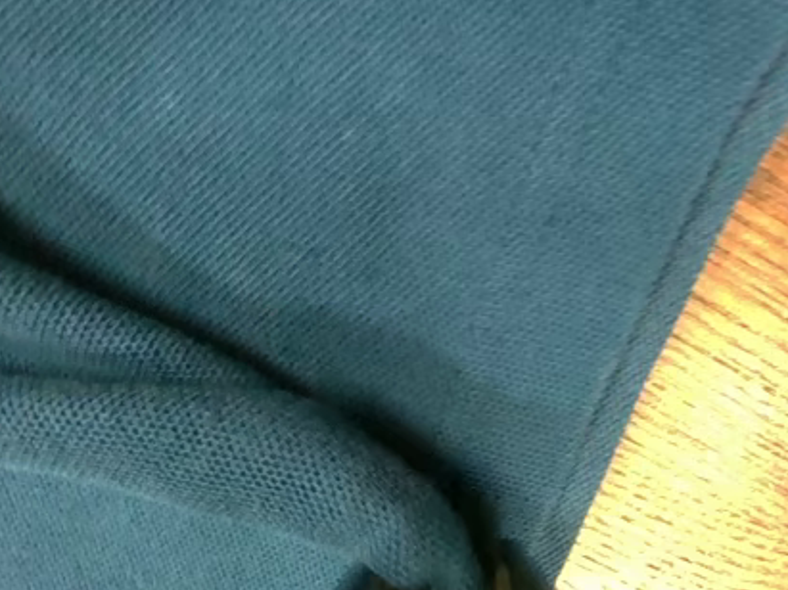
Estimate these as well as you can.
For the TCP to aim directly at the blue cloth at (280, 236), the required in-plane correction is 1 inch to the left and 2 inches up.
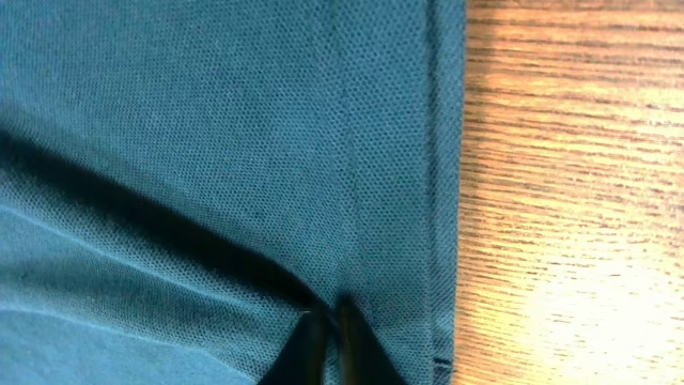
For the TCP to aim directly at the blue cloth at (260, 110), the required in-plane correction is 1 inch to the left and 2 inches up.
